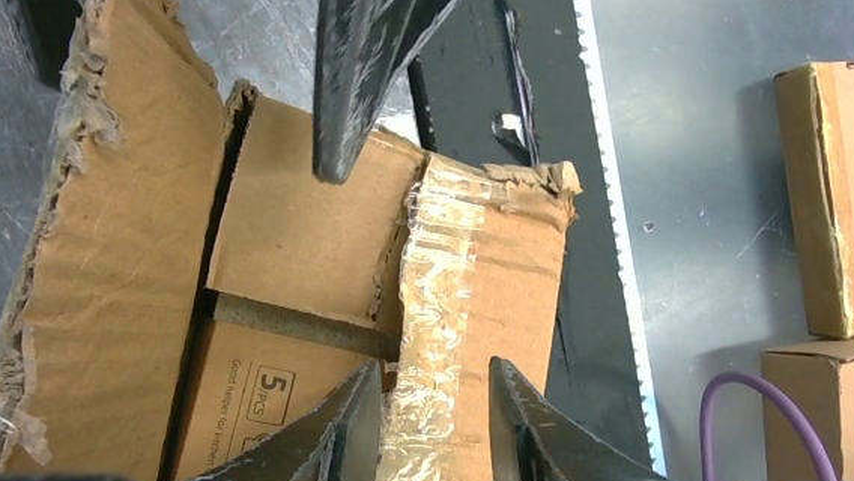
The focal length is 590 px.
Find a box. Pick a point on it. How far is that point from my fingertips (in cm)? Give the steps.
Where the fingertips would meet: pixel (433, 375), depth ≈ 14.9 cm
Box: pixel (844, 111), depth ≈ 43.0 cm
Forward = object depth - fingertip depth = 43.0 - 14.9 = 28.1 cm
Right of the fingertips ≈ 29.9 cm
Down from the fingertips ≈ -15.8 cm
Distance = √(forward² + right² + down²) = √(28.1² + 29.9² + (-15.8)²) = 44.0 cm
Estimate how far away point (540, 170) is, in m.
0.192
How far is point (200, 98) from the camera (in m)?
0.138
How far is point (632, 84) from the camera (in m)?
0.388
